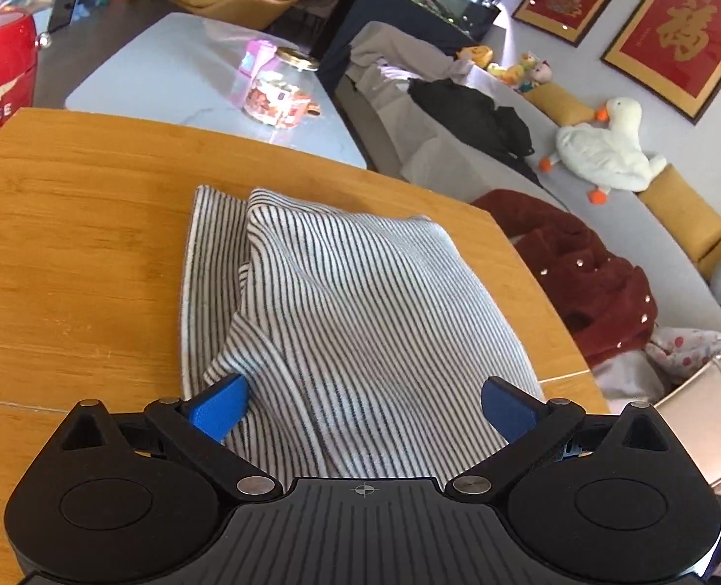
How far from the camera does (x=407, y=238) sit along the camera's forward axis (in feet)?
0.83

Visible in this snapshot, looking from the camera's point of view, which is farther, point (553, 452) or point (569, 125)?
point (569, 125)

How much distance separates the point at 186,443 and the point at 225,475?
0.02 m

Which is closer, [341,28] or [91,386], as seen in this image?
[91,386]

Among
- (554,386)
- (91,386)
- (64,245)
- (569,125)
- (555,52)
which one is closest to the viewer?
(91,386)

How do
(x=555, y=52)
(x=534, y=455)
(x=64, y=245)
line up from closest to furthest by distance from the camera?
1. (x=534, y=455)
2. (x=64, y=245)
3. (x=555, y=52)

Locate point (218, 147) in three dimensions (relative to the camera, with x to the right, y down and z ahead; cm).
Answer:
(-12.5, -12.8, 28.9)

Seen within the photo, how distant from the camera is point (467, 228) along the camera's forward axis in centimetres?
42.5

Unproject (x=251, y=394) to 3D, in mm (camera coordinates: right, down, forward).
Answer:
(-44, 41, 140)

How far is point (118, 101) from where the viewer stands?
0.47 m

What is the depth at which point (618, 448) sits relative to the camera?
0.197 ft

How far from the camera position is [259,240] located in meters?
0.18

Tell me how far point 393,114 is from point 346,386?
5.086ft

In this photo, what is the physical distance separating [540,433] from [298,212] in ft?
0.57

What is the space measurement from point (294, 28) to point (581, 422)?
477.0 cm

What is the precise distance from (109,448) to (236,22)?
228.5cm

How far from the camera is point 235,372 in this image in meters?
0.14

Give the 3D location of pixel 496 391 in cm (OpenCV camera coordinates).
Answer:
(5.0, 3.7, 12.7)

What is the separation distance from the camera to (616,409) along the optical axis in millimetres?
596

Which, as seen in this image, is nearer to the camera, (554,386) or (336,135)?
(554,386)

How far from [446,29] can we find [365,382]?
2.67 metres

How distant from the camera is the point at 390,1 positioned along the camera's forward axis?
177.9cm

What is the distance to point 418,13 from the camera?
6.168ft
